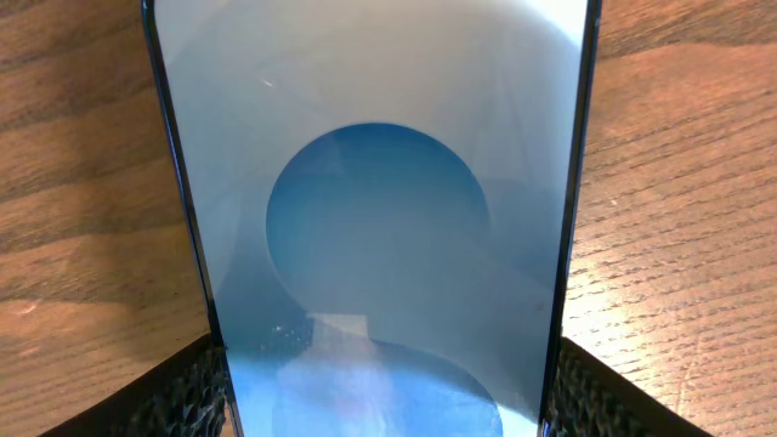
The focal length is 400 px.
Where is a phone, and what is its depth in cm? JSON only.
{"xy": [376, 117], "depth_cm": 7.6}
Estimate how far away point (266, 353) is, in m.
0.090
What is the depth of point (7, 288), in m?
0.092
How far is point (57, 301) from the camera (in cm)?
9.3
